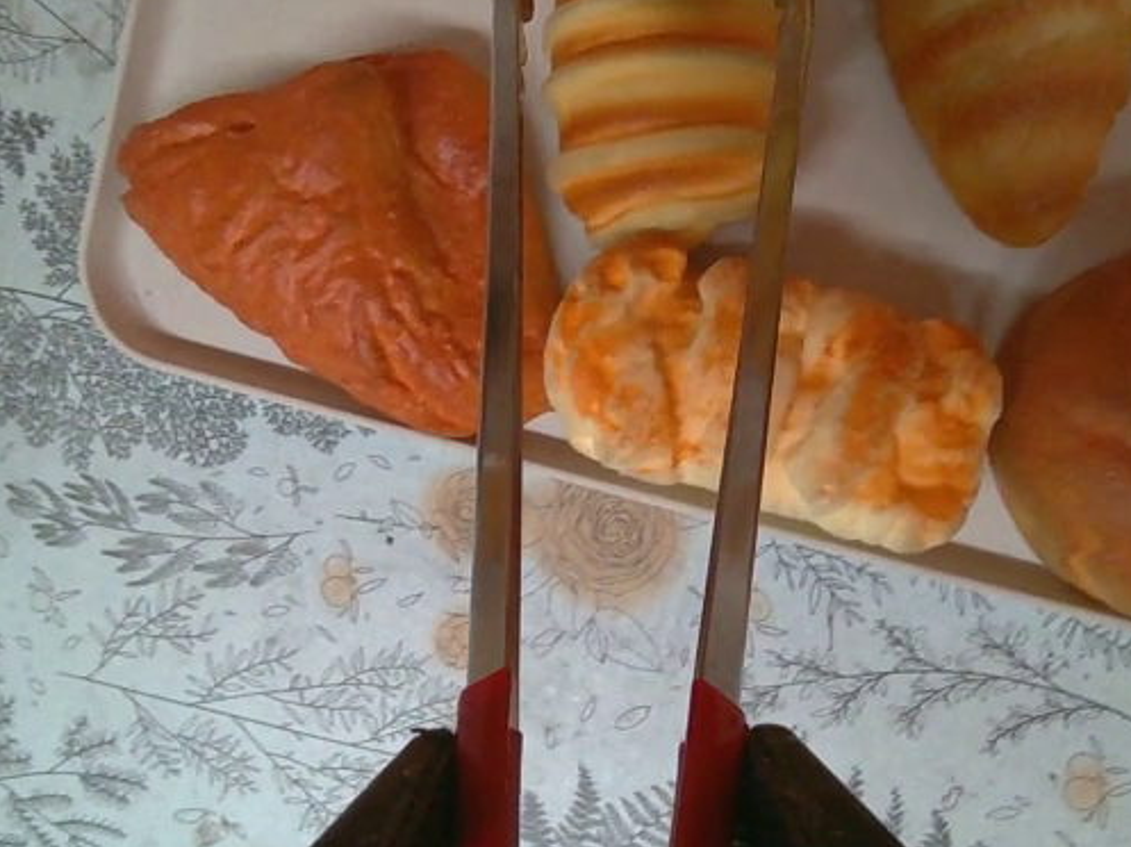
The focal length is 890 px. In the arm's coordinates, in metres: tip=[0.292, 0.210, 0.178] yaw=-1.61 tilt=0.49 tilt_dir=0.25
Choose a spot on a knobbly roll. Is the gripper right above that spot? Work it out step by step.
Knobbly roll: at (852, 388)
Where the gripper would land: (682, 583)
Gap right in the image ≈ 0.042 m
Gap up in the image ≈ 0.052 m
Image right, in the arm's axes = (cos(yaw), sin(yaw)) = (cos(-1.61), sin(-1.61)) = (-0.039, -0.999)
Image up, in the arm's axes = (-sin(yaw), cos(yaw)) = (0.999, -0.039)
Move = gap right × image right + gap up × image up = 0.042 × (-0.039, -0.999) + 0.052 × (0.999, -0.039) = (0.050, -0.044) m
New position = tip + move = (0.292, 0.210) + (0.050, -0.044) = (0.342, 0.166) m
Distance to move = √(0.050² + (-0.044)²) = 0.067 m
Lined up (within 0.02 m)? 0.067 ≥ 0.02, so no
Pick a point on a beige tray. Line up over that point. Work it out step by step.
Beige tray: at (260, 12)
Where the gripper would land: (682, 583)
Gap right in the image ≈ -0.126 m
Gap up in the image ≈ 0.177 m
Image right, in the arm's axes = (cos(yaw), sin(yaw)) = (cos(-1.61), sin(-1.61)) = (-0.039, -0.999)
Image up, in the arm's axes = (-sin(yaw), cos(yaw)) = (0.999, -0.039)
Move = gap right × image right + gap up × image up = -0.126 × (-0.039, -0.999) + 0.177 × (0.999, -0.039) = (0.182, 0.119) m
New position = tip + move = (0.292, 0.210) + (0.182, 0.119) = (0.474, 0.329) m
Distance to move = √(0.182² + 0.119²) = 0.217 m
Lined up to begin with (within 0.02 m)? 0.217 ≥ 0.02, so no
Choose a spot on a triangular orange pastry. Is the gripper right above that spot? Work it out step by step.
Triangular orange pastry: at (340, 228)
Where the gripper would land: (682, 583)
Gap right in the image ≈ -0.082 m
Gap up in the image ≈ 0.096 m
Image right, in the arm's axes = (cos(yaw), sin(yaw)) = (cos(-1.61), sin(-1.61)) = (-0.039, -0.999)
Image up, in the arm's axes = (-sin(yaw), cos(yaw)) = (0.999, -0.039)
Move = gap right × image right + gap up × image up = -0.082 × (-0.039, -0.999) + 0.096 × (0.999, -0.039) = (0.099, 0.078) m
New position = tip + move = (0.292, 0.210) + (0.099, 0.078) = (0.391, 0.288) m
Distance to move = √(0.099² + 0.078²) = 0.126 m
Lined up (within 0.02 m)? 0.126 ≥ 0.02, so no
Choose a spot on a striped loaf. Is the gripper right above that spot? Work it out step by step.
Striped loaf: at (658, 69)
Where the gripper would land: (682, 583)
Gap right in the image ≈ -0.001 m
Gap up in the image ≈ 0.132 m
Image right, in the arm's axes = (cos(yaw), sin(yaw)) = (cos(-1.61), sin(-1.61)) = (-0.039, -0.999)
Image up, in the arm's axes = (-sin(yaw), cos(yaw)) = (0.999, -0.039)
Move = gap right × image right + gap up × image up = -0.001 × (-0.039, -0.999) + 0.132 × (0.999, -0.039) = (0.132, -0.004) m
New position = tip + move = (0.292, 0.210) + (0.132, -0.004) = (0.424, 0.206) m
Distance to move = √(0.132² + (-0.004)²) = 0.132 m
Lined up (within 0.02 m)? 0.132 ≥ 0.02, so no
